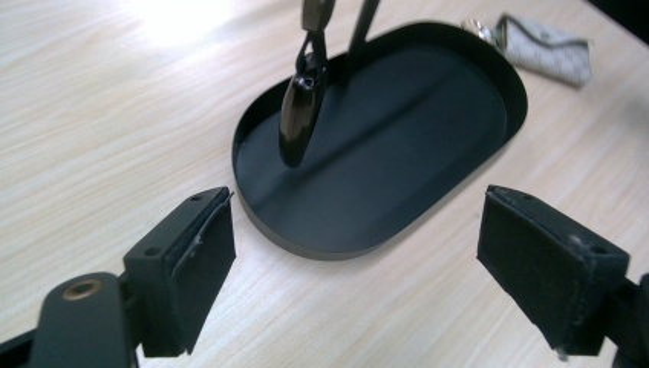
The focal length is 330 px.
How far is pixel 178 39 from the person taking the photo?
308mm

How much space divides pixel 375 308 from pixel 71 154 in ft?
0.828

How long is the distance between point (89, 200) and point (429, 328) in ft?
0.851

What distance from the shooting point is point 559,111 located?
1.161 feet

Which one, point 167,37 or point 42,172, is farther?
point 167,37

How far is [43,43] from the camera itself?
0.926 ft

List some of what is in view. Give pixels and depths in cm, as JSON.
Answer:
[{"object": "dark glossy key fob", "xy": [300, 115], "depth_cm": 20.6}]

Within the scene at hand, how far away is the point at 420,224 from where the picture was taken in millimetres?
270

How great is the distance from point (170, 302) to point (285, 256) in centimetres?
17.7

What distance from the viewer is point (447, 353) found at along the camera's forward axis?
232 mm

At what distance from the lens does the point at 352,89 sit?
1.033 feet

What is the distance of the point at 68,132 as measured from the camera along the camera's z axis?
25.3cm

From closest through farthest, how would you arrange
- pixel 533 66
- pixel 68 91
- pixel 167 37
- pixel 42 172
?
pixel 42 172, pixel 68 91, pixel 167 37, pixel 533 66

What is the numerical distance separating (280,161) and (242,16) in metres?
0.170

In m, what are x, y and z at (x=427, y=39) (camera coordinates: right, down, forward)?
(0.110, -0.155, 0.353)

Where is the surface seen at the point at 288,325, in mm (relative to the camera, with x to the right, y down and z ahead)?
(-24, 95, 223)

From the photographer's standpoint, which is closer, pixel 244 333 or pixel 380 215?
pixel 244 333

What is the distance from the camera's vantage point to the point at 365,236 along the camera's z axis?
25.8 centimetres
